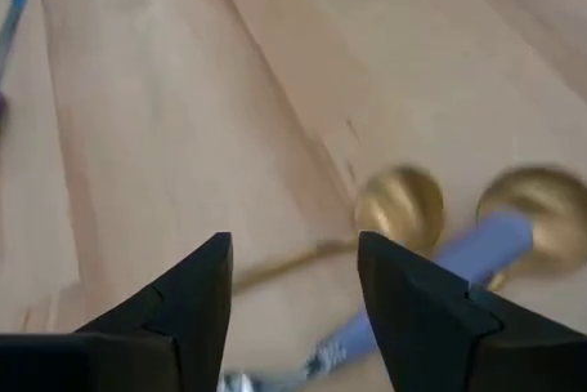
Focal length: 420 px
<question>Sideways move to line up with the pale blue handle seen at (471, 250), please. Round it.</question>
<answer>Right 7 cm</answer>
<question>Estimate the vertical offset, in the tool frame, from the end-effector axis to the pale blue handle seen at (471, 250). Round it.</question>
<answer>Down 3 cm</answer>
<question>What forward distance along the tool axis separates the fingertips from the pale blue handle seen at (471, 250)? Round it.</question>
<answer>4 cm</answer>
